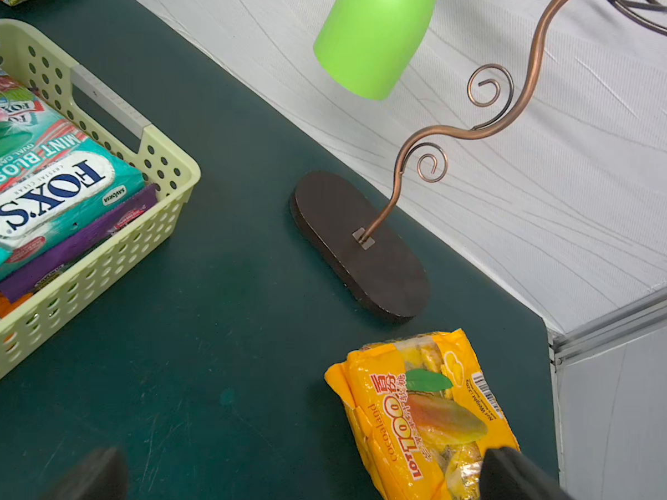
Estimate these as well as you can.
[request] If you crop this photo from the bottom edge upward, is the yellow candy packet at (427, 421) the last of the two to be cut away, compared with the purple packet at (50, 264)?
[reply] No.
[request] Suppose a light puff of air blows the purple packet at (50, 264) slightly toward the camera's right. Do the purple packet at (50, 264) and the yellow candy packet at (427, 421) end up further apart or closer together?
[reply] Closer together.
[request] Suppose a detector swapped the horizontal pixel positions of the yellow candy packet at (427, 421) and the purple packet at (50, 264), with x growing rightward. Would the x-value it gives the purple packet at (50, 264) be too small or too large?
[reply] Too large.
